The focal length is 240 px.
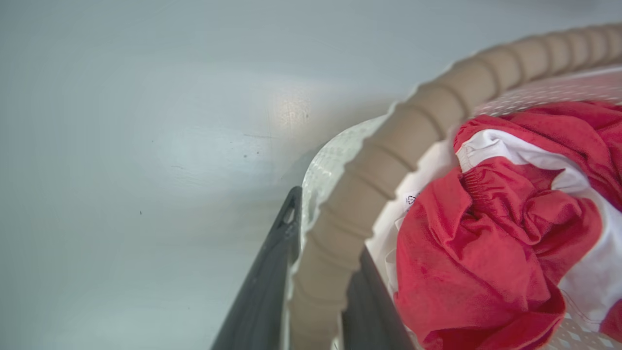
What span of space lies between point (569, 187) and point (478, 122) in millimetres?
73

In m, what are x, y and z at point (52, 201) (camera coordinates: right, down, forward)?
(-0.213, 0.013, 0.183)

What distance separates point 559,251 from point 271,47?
26.4 centimetres

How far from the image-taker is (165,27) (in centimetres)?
18.8

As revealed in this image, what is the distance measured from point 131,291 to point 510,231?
0.302m

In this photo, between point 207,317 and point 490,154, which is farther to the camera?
point 207,317

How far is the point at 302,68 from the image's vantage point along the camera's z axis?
0.702 ft

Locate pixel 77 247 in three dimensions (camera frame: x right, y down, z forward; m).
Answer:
(-0.196, 0.051, 0.188)

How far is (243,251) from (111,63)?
0.629 feet

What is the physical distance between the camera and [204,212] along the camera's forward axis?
205mm

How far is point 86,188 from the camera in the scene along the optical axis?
0.607 ft

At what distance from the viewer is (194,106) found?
19.8cm

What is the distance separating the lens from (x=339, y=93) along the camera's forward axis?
221mm

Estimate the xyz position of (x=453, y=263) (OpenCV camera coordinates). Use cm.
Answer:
(9.6, 5.2, 15.8)

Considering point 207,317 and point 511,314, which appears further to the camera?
point 207,317

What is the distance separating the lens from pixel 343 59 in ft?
0.727

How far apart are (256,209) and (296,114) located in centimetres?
9.2

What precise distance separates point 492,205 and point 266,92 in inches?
7.75

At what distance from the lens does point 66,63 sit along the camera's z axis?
0.176 m

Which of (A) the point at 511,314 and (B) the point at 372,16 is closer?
(A) the point at 511,314

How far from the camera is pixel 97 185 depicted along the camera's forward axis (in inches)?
7.32
